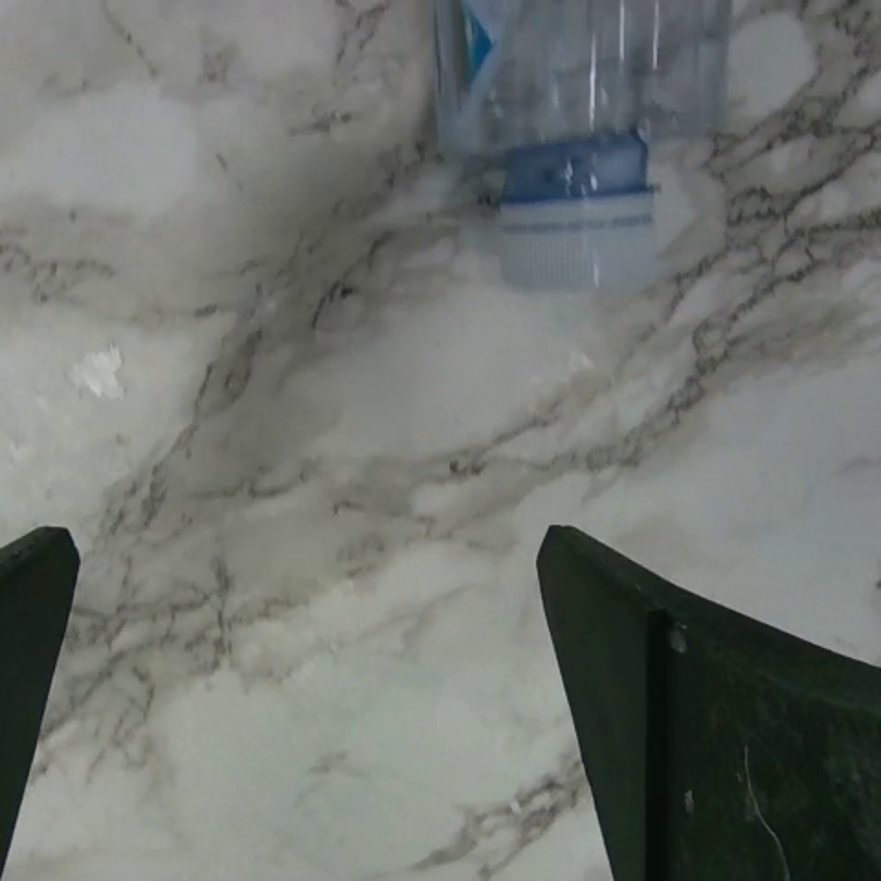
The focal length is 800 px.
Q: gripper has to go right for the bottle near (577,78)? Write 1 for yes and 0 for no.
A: 1
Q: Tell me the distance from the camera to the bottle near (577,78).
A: approximately 0.186 meters
